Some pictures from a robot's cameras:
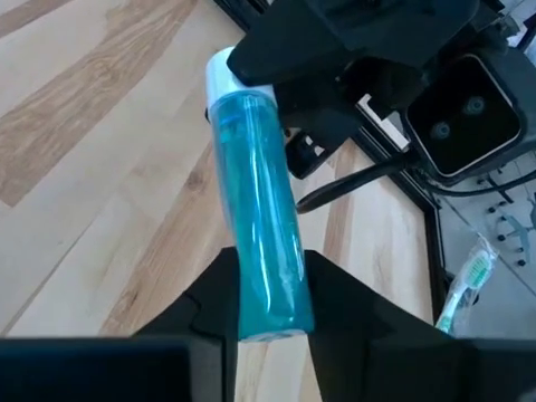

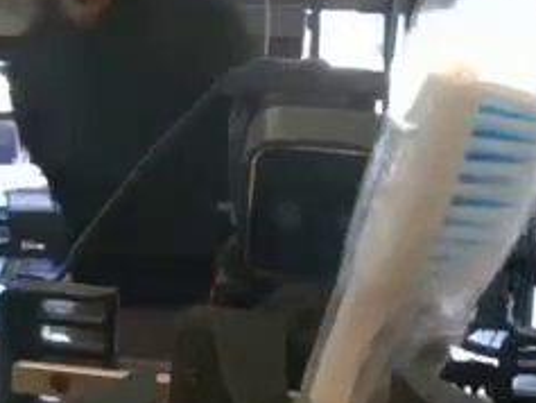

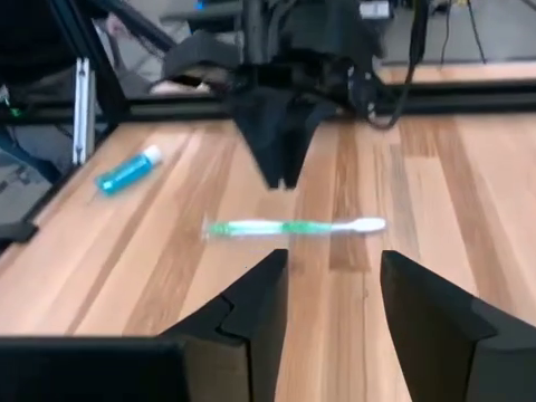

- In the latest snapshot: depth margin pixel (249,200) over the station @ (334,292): 11 cm
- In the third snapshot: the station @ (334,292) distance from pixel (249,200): 16 cm
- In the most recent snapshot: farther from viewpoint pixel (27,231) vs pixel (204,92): pixel (204,92)
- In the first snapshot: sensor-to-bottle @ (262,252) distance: 9 cm
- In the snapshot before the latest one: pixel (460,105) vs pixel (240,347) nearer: pixel (460,105)
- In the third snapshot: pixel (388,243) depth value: 35 cm
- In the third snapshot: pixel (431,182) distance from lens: 41 cm
